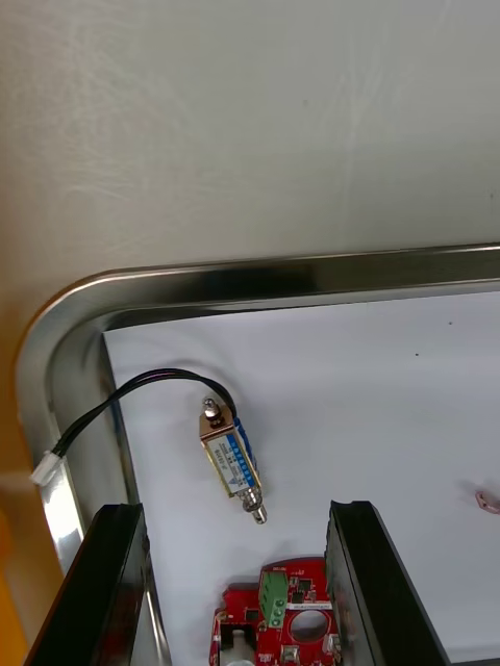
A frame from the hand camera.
1. How far away from the viewer does the spot at <321, 101> sit?
The depth of the spot at <321, 101> is 12.9 cm.
2. Would you say the spot at <164, 474> lies more than 7 cm from where the camera is?
yes
3. Checking: how far is the spot at <422, 105> from the spot at <321, 101>?
Measured in 3D, the distance from the spot at <422, 105> to the spot at <321, 101> is 3.3 cm.
4. the camera and the spot at <209, 244> more than 5.9 cm apart?
yes
5. does the camera sit more than 9 cm from the spot at <390, 177>
yes
6. How far is the spot at <390, 177> to the spot at <407, 218>?
The distance of the spot at <390, 177> from the spot at <407, 218> is about 1.6 cm.
7. I'm wondering how far the spot at <164, 474> is from the spot at <209, 244>.
The distance separating the spot at <209, 244> and the spot at <164, 474> is roughly 9.4 cm.
8. Depth to the spot at <277, 43>, please.
The spot at <277, 43> appears at a camera distance of 12.3 cm.
